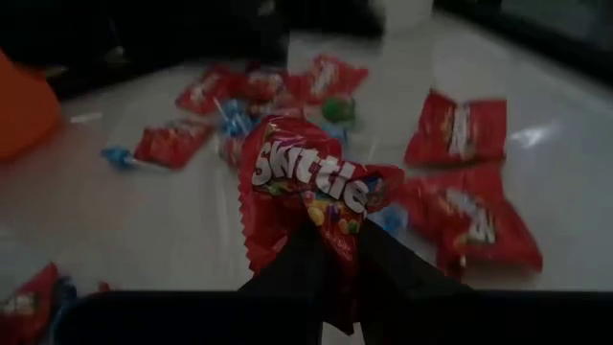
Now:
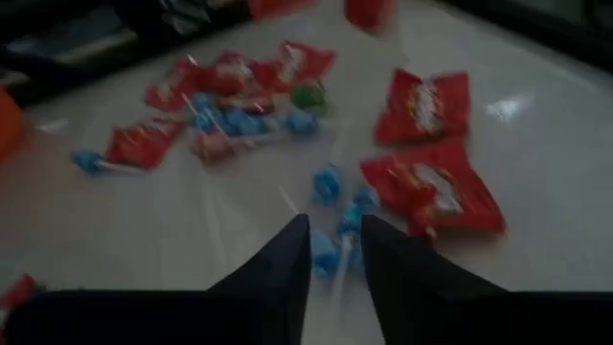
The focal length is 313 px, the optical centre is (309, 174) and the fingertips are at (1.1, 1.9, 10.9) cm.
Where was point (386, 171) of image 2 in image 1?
[416, 193]
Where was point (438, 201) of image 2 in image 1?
[470, 230]
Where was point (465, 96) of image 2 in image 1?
[503, 123]
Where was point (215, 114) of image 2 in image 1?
[244, 121]
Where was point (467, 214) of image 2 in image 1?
[502, 246]
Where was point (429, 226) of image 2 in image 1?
[462, 256]
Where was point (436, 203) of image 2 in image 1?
[469, 231]
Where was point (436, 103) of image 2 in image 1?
[471, 127]
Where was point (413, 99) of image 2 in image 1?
[447, 122]
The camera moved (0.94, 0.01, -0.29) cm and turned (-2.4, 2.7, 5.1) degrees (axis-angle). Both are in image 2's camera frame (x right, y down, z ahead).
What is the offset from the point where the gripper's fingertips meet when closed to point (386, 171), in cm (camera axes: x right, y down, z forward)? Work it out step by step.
Same point in image 1: (416, 193)
Lens distortion: small
Without the rotation = (416, 193) rotated by (2.4, -2.7, -5.1) degrees = (400, 171)
Shift in x = 400 - 386 = 14 px
Pixels from centre = 400 - 309 = 91 px
Depth = (focal length * move right - pixels from centre * move ahead) / shift = (313 * 0.94 - 91 * (-0.29)) / 14 = (294.22 - (-26.39)) / 14 = 320.61 / 14 = 22.9 cm
Right of the camera = (x - centre x) * depth / focal length = (386 - 309) * 22.9 / 313 = 5.6 cm
Down from the camera = (y - centre y) * depth / focal length = (171 - 174) * 22.9 / 313 = -0.2 cm
Offset = (right, down, depth) - fingertips = (5.6, -0.2, 22.9) - (1.1, 1.9, 10.9) = (4.5, -2.1, 12.0) cm
Between the fingers? no
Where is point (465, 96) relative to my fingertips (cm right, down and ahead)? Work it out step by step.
Same point in image 1: (503, 123)
Lens distortion: small, but the parallax is too slight for a reliable depth
Estimated depth ≈ 25.8 cm
Right of the camera = (x - centre x) * depth / focal length = (465 - 309) * 25.8 / 313 = 12.9 cm
Down from the camera = (y - centre y) * depth / focal length = (96 - 174) * 25.8 / 313 = -6.4 cm
Offset = (right, down, depth) - fingertips = (12.9, -6.4, 25.8) - (1.1, 1.9, 10.9) = (11.8, -8.3, 14.9) cm
Between the fingers? no
